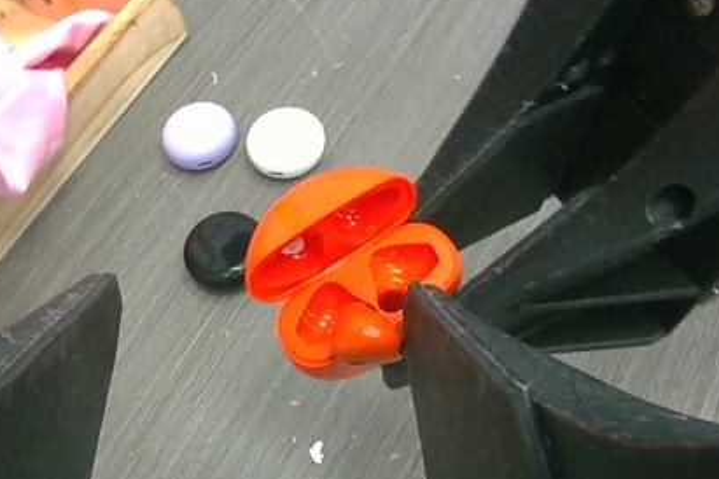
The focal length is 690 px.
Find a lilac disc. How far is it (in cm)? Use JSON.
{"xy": [200, 131], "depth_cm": 43.9}
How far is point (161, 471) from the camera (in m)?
0.344
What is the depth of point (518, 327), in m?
0.173
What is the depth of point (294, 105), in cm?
46.3
